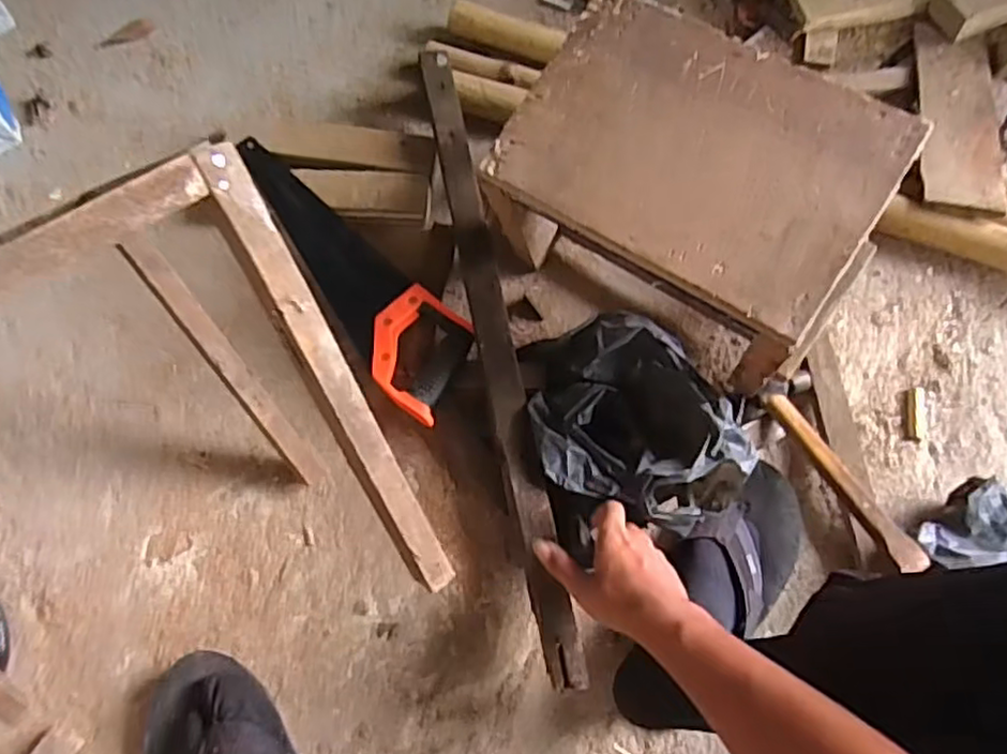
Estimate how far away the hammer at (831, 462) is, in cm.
70.9
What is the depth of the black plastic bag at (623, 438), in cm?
70.4
